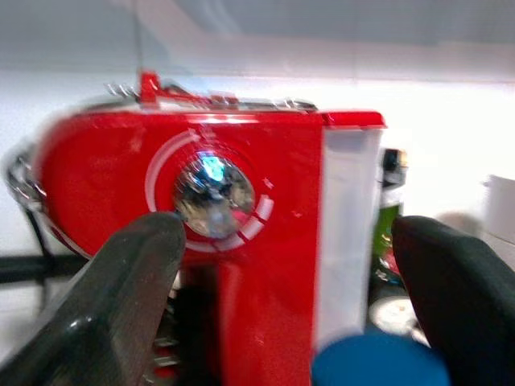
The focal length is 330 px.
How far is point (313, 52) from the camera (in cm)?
44.1
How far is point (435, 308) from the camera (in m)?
0.077
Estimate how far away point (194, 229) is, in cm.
19.9
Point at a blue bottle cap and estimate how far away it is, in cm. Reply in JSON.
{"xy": [379, 358], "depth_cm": 7.8}
